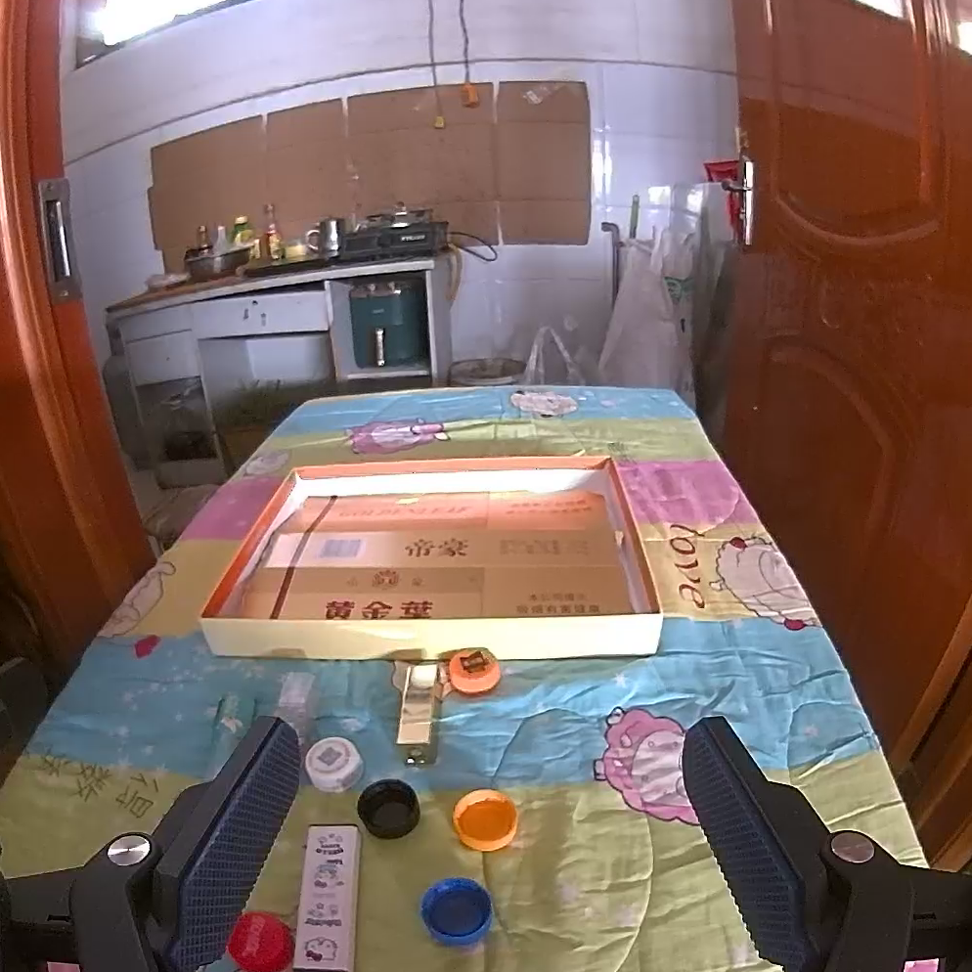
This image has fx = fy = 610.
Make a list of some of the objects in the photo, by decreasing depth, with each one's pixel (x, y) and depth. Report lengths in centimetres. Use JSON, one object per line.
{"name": "black gas stove", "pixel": [425, 238], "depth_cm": 160.1}
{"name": "shallow cardboard box", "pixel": [636, 633], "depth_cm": 36.0}
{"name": "orange bottle cap", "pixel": [476, 671], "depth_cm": 35.1}
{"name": "white bottle cap", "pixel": [332, 764], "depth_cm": 29.7}
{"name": "black bottle cap", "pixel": [387, 809], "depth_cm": 28.4}
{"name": "orange bottle cap", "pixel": [485, 819], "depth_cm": 27.4}
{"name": "blue bottle cap", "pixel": [456, 911], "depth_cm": 23.2}

